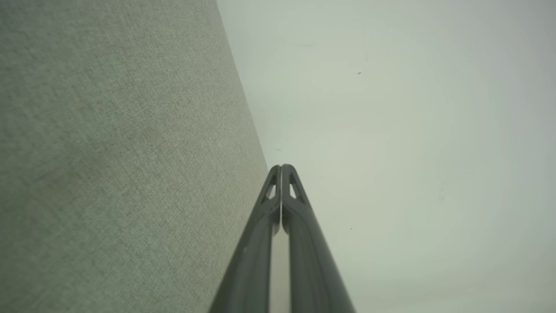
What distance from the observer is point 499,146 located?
44.6 centimetres
